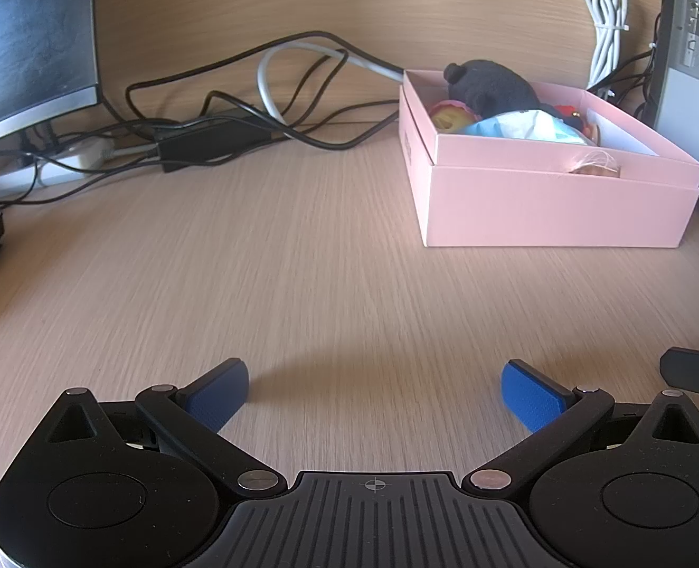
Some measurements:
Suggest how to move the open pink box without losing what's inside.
Keep it level and support its base.
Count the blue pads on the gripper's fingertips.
There are two blue pads.
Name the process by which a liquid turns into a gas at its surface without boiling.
Evaporation
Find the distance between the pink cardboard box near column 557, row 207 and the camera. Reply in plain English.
0.206 metres.
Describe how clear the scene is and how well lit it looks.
The scene is reasonably clear and well lit, with soft shadows on the desk.
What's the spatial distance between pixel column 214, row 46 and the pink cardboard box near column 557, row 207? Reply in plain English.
Roughly 0.365 metres in a straight line.
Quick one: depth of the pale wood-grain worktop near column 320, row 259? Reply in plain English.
Roughly 0.223 metres from the viewpoint.
